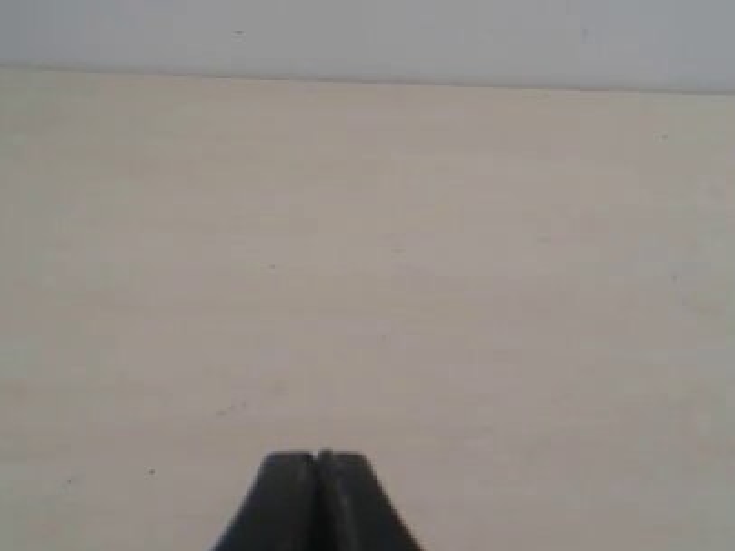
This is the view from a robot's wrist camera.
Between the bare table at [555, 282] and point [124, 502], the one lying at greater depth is the bare table at [555, 282].
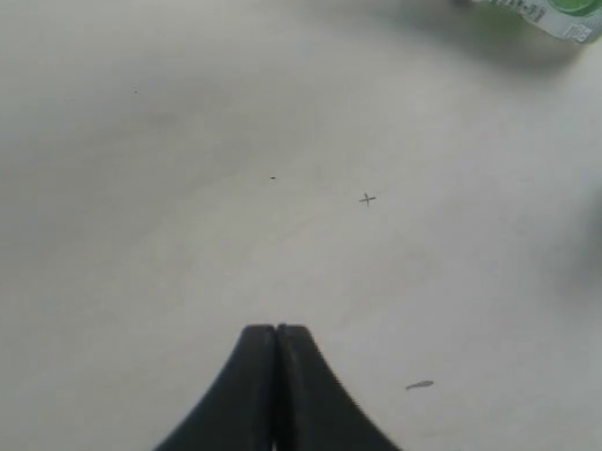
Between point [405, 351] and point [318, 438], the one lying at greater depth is point [405, 351].
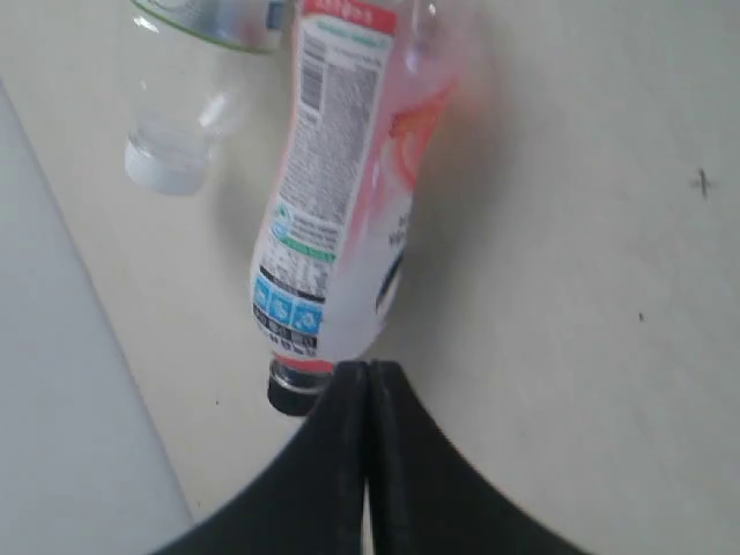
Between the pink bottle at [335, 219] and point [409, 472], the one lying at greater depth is the pink bottle at [335, 219].
